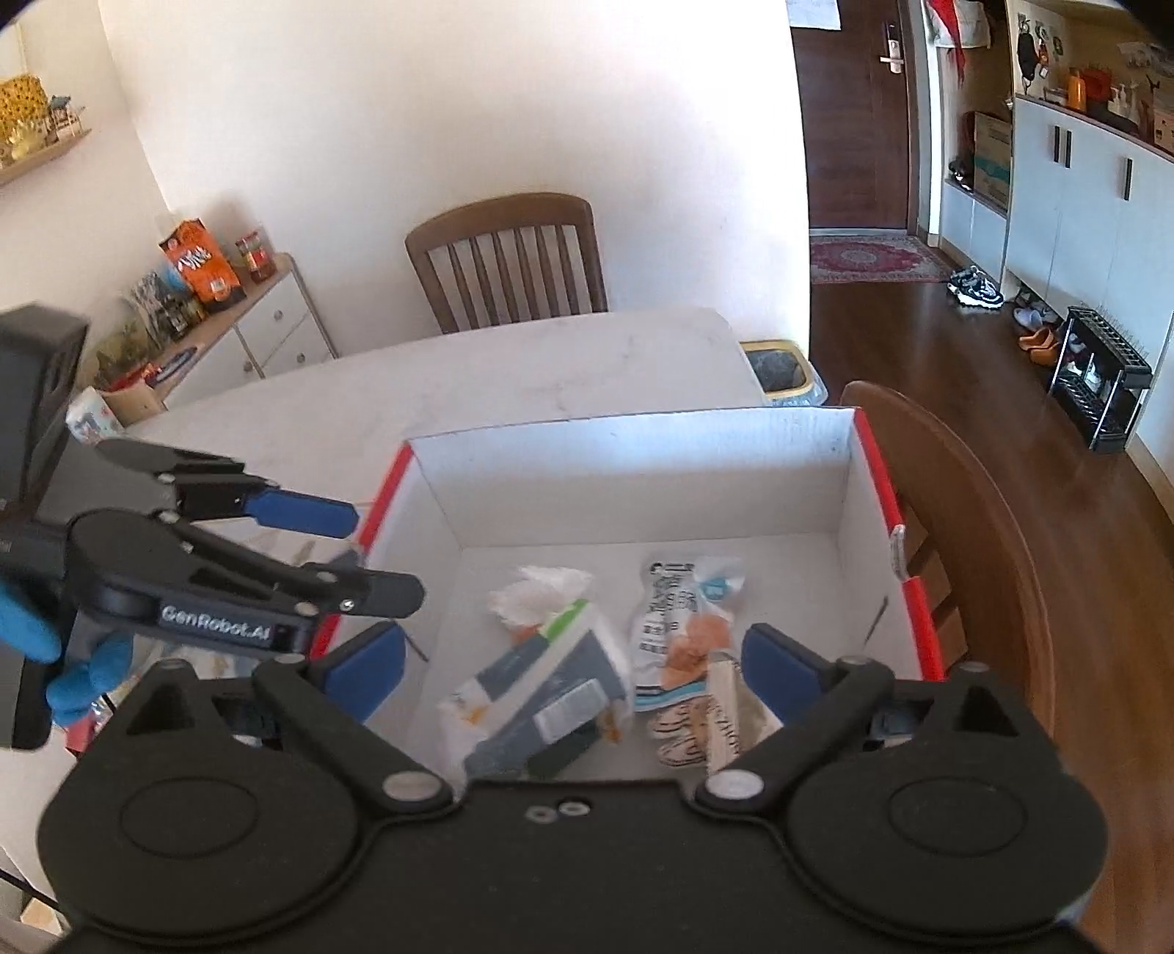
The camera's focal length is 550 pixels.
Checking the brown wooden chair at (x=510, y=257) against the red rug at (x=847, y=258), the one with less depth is the brown wooden chair.
